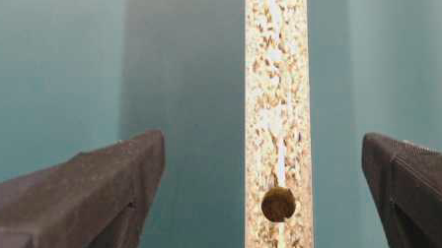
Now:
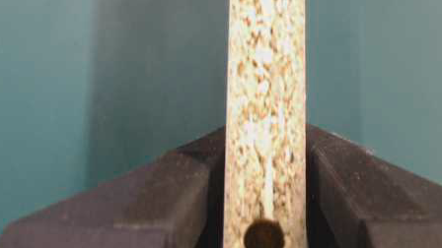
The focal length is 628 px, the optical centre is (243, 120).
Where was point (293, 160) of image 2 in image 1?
[300, 139]
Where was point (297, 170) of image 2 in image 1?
[304, 147]
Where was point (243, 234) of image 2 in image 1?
[261, 200]
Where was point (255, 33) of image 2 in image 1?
[266, 38]
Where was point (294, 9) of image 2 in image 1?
[298, 17]
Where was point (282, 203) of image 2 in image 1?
[292, 174]
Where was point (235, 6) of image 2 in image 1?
[249, 16]
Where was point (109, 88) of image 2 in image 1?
[135, 94]
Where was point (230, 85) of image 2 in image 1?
[247, 80]
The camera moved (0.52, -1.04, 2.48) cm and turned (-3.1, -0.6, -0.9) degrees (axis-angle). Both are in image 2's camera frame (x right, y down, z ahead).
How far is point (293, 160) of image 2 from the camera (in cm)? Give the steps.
Same point in image 1: (300, 139)
Lens distortion: small
Corrected for the turn = (300, 139) rotated by (3.1, 0.6, 0.9) degrees = (307, 106)
Shift in y = 106 - 160 = -54 px
Pixels from centre = 106 - 120 = -14 px
Depth = (focal length * move down - pixels from centre * move ahead) / shift = (628 * (-1.04) - (-14) * 2.48) / (-54) = (-653.12 - (-34.72)) / (-54) = -618.4 / (-54) = 11.5 cm
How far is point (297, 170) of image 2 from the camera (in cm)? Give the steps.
Same point in image 1: (304, 147)
Lens distortion: small
Corrected for the turn = (304, 147) rotated by (3.1, 0.6, 0.9) degrees = (310, 114)
Shift in y = 114 - 170 = -56 px
Pixels from centre = 114 - 120 = -6 px
Depth = (focal length * move down - pixels from centre * move ahead) / shift = (628 * (-1.04) - (-6) * 2.48) / (-56) = (-653.12 - (-14.88)) / (-56) = -638.24 / (-56) = 11.4 cm
